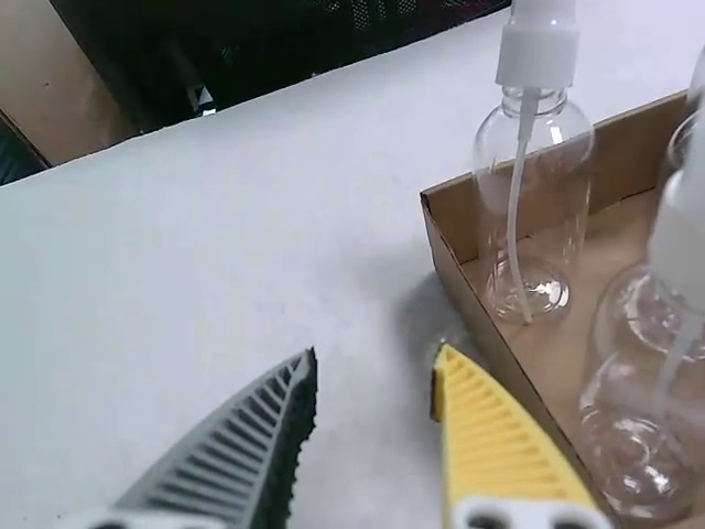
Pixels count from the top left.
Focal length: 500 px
[request] What is the depth value of the spot at pixel 502,273?
(a) 6.9 cm (b) 12.3 cm (c) 3.9 cm (d) 21.7 cm
[reply] (d)
[request] Please verify whether the lens is less than 46 cm from the spot at pixel 177,374.
(a) No (b) Yes
[reply] (b)
[request] Find the depth of the spot at pixel 150,121.
(a) 144.5 cm (b) 88.6 cm
[reply] (a)
[request] Camera-wise, the spot at pixel 105,82 or the spot at pixel 169,236, which is closer?
(a) the spot at pixel 169,236 (b) the spot at pixel 105,82
[reply] (a)
[request] How far from the camera would you say the spot at pixel 116,99 is?
(a) 82.1 cm (b) 194.9 cm (c) 53.3 cm (d) 126.5 cm
[reply] (d)
[request] is the camera less than 40 cm away from the spot at pixel 277,196
(a) No (b) Yes
[reply] (b)
